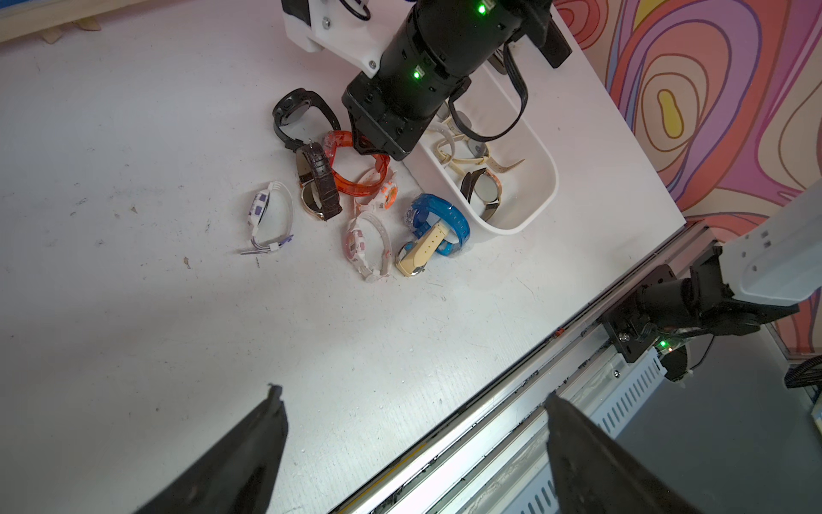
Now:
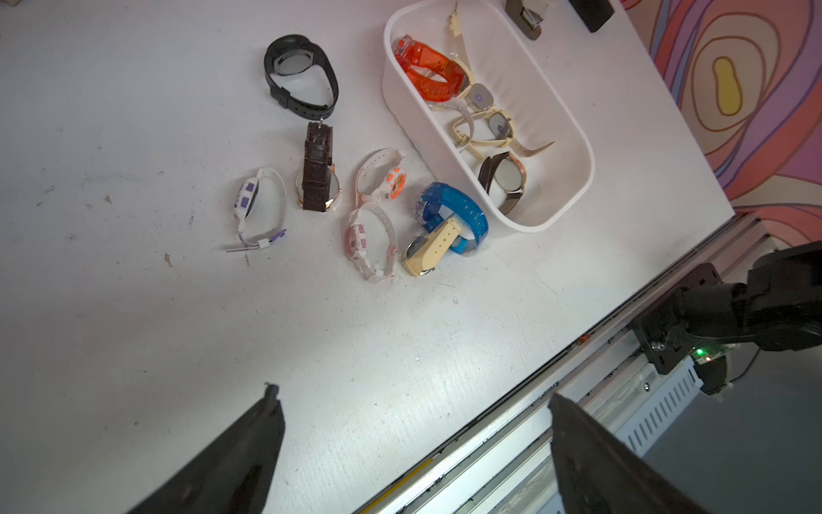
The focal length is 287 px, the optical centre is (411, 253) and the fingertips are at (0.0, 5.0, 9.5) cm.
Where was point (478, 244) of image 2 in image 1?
[461, 245]
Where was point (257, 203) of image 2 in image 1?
[268, 212]
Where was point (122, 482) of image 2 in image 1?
[144, 465]
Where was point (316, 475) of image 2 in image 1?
[322, 456]
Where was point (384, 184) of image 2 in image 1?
[379, 195]
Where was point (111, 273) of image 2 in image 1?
[135, 274]
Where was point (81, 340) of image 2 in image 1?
[107, 334]
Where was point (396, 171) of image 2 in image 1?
[389, 184]
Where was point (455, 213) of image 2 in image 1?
[441, 218]
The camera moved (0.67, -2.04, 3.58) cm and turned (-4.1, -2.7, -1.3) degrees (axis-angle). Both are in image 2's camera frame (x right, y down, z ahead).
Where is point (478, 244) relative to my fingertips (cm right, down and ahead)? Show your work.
Match in image 1: (461, 245)
Lens distortion: small
Without the rotation = (461, 245) rotated by (4.1, 2.7, 1.3) degrees = (476, 226)
Disparity in y = 226 − 244 = -18 px
Pixels from centre = 226 − 253 = -27 px
Depth = (focal length × move down − pixels from centre × move ahead) ÷ disparity = (287 × (-2.04) − (-27) × 3.58) ÷ (-18) = (-585.48 − (-96.66)) ÷ (-18) = -488.82 ÷ (-18) = 27.2 cm
Right of the camera = (x − centre x) × depth ÷ focal length = (478 − 411) × 27.2 ÷ 287 = 6.3 cm
Down from the camera = (y − centre y) × depth ÷ focal length = (244 − 253) × 27.2 ÷ 287 = -0.9 cm
From the fingertips = (right, down, depth) − fingertips = (6.3, -0.9, 27.2) − (0.0, 5.0, 9.5) = (6.3, -5.9, 17.7) cm
Between the fingers? no
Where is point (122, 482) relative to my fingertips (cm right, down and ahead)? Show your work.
Match in image 1: (144, 465)
Lens distortion: small
Without the rotation = (144, 465) rotated by (4.1, 2.7, 1.3) degrees = (175, 422)
Disparity in y = 422 − 482 = -60 px
Pixels from centre = 422 − 253 = 169 px
Depth = (focal length × move down − pixels from centre × move ahead) ÷ disparity = (287 × (-2.04) − 169 × 3.58) ÷ (-60) = (-585.48 − 605.02) ÷ (-60) = -1190.5 ÷ (-60) = 19.8 cm
Right of the camera ≈ -20.0 cm
Down from the camera ≈ 14.9 cm
From the fingertips = (right, down, depth) − fingertips = (-20.0, 14.9, 19.8) − (0.0, 5.0, 9.5) = (-20.0, 9.9, 10.3) cm
Between the fingers? no
